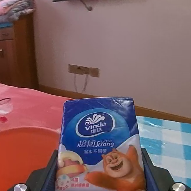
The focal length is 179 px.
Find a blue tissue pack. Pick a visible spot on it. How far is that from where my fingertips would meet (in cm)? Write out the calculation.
Where the fingertips would meet: pixel (99, 154), depth ≈ 13.1 cm
Blue tissue pack: pixel (99, 148), depth ≈ 10.6 cm
Forward = object depth − fingertip depth = 10.6 − 13.1 = -2.5 cm
Right of the fingertips ≈ 0.0 cm
Down from the fingertips ≈ -1.1 cm
Total distance = √(forward² + right² + down²) = √((-2.5)² + 0.0² + (-1.1)²) = 2.7 cm
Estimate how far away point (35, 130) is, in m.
0.269
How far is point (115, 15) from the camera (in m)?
1.377
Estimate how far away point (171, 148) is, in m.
0.404
